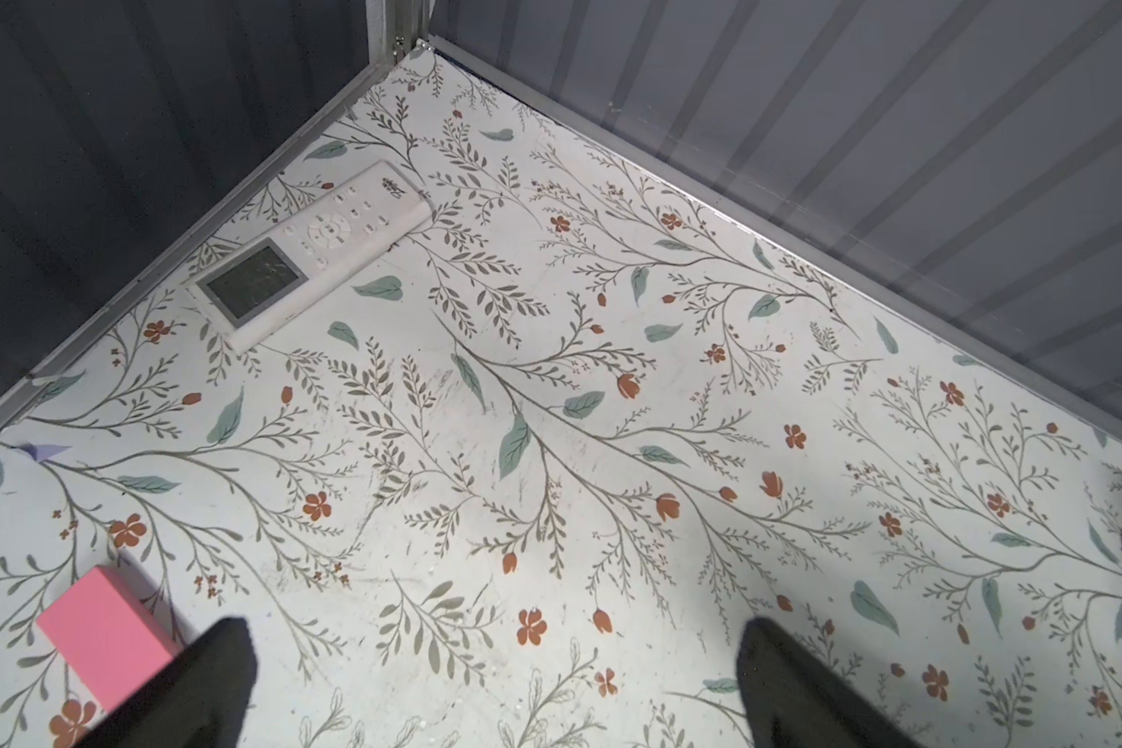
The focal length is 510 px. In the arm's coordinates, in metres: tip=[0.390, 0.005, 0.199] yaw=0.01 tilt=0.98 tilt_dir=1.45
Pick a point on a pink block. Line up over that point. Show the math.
Pink block: pixel (96, 624)
Where the gripper would land: (422, 648)
Offset right in the image: about -0.144 m
Offset up in the image: about 0.008 m
Image right, in the arm's axes = (cos(yaw), sin(yaw)) = (cos(0.01), sin(0.01)) = (1.000, 0.010)
Image up, in the arm's axes = (-sin(yaw), cos(yaw)) = (-0.010, 1.000)
Move = offset right * image right + offset up * image up = -0.144 * (1.000, 0.010) + 0.008 * (-0.010, 1.000) = (-0.144, 0.007) m
Goal = tip + move = (0.390, 0.005) + (-0.144, 0.007) = (0.246, 0.012) m
Distance to move = sqrt((-0.144)^2 + 0.007^2) = 0.144 m
Lined up to begin with (within 0.02 m)? 0.144 >= 0.02, so no
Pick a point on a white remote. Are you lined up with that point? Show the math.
White remote: pixel (319, 247)
Where the gripper would land: (422, 648)
Offset right in the image: about -0.080 m
Offset up in the image: about 0.207 m
Image right, in the arm's axes = (cos(yaw), sin(yaw)) = (cos(0.01), sin(0.01)) = (1.000, 0.010)
Image up, in the arm's axes = (-sin(yaw), cos(yaw)) = (-0.010, 1.000)
Move = offset right * image right + offset up * image up = -0.080 * (1.000, 0.010) + 0.207 * (-0.010, 1.000) = (-0.082, 0.206) m
Goal = tip + move = (0.390, 0.005) + (-0.082, 0.206) = (0.308, 0.211) m
Distance to move = sqrt((-0.082)^2 + 0.206^2) = 0.222 m
Lined up (within 0.02 m)? 0.222 >= 0.02, so no
